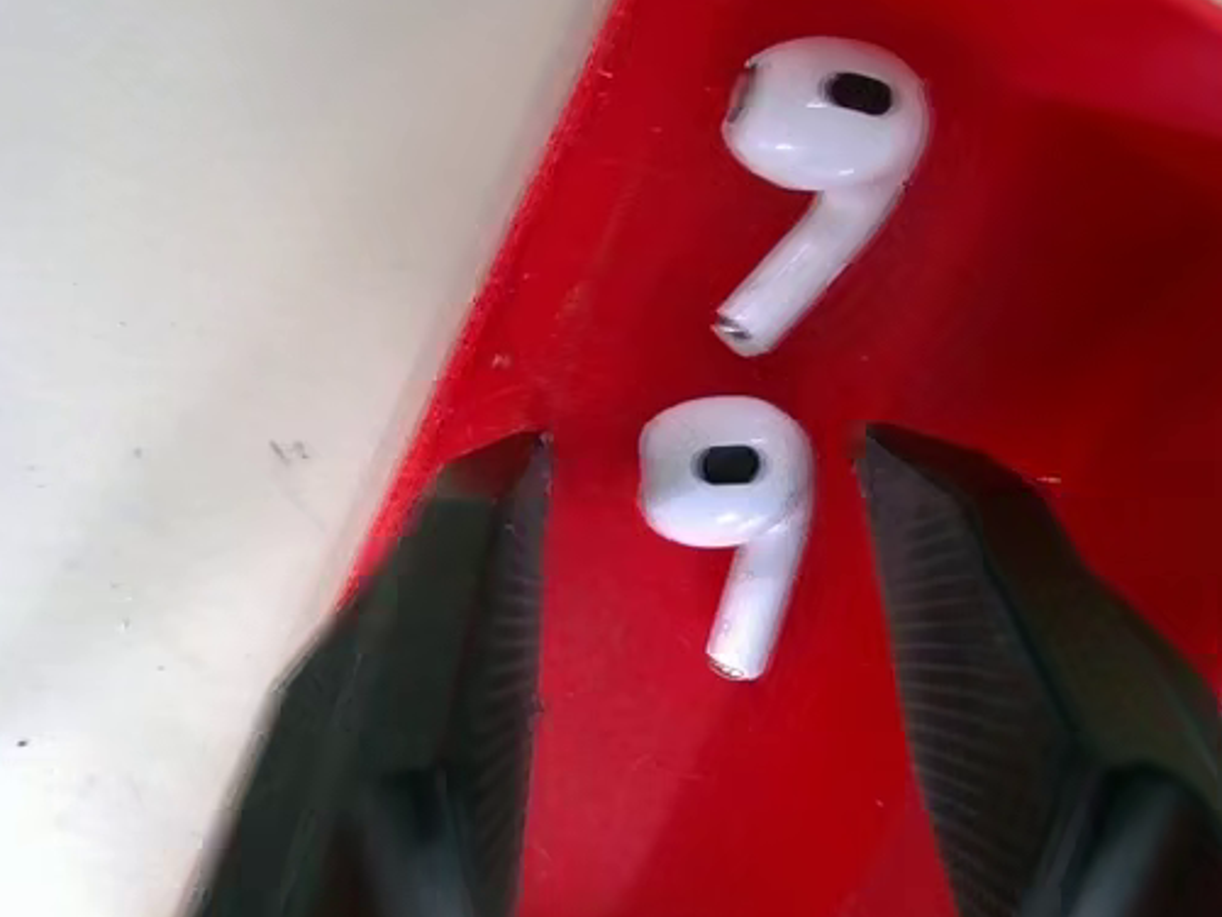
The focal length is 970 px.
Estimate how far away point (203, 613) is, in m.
0.119
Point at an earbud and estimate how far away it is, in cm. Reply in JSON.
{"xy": [728, 464], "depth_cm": 10.4}
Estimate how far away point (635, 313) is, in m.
0.110
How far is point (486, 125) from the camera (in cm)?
10.6
